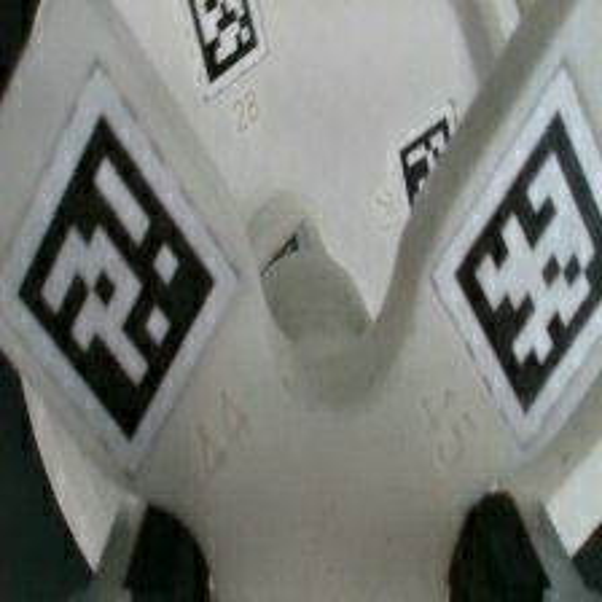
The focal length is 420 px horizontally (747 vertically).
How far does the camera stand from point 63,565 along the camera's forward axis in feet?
0.618

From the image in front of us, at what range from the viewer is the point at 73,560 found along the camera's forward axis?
7.43 inches

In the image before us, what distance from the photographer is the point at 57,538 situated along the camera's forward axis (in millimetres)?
186

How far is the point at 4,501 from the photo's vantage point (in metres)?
0.182
